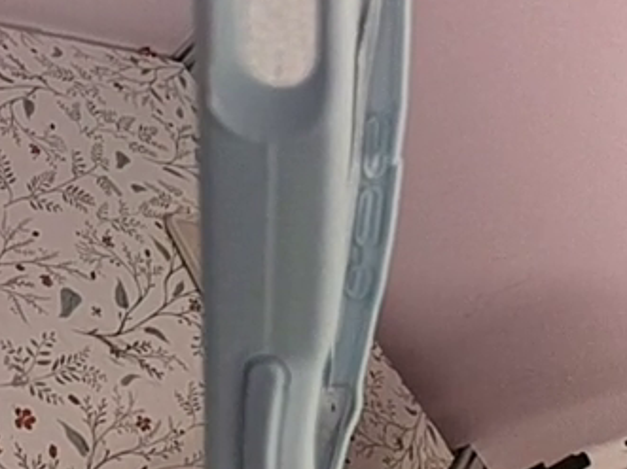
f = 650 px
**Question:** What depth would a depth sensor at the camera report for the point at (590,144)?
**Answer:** 77.2 centimetres

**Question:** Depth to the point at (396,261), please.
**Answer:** 89.3 centimetres

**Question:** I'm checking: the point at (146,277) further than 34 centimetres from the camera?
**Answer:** yes

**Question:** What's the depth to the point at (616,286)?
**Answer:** 77.5 centimetres

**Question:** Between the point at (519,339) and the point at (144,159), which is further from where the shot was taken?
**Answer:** the point at (519,339)

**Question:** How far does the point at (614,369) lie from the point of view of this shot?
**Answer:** 78.2 centimetres

